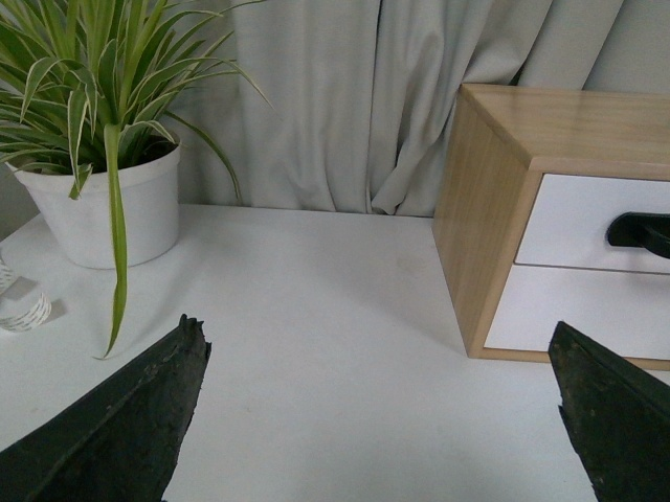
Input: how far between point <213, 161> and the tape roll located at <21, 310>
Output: Best guess: 0.318 m.
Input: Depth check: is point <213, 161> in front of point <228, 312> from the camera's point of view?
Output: No
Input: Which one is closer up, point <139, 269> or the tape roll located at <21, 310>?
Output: Pretty sure it's the tape roll located at <21, 310>.
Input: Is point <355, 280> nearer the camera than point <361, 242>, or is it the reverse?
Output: Point <355, 280> is closer.
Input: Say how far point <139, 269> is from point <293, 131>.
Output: Close to 0.279 m.
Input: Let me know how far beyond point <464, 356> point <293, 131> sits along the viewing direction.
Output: About 0.170 m.
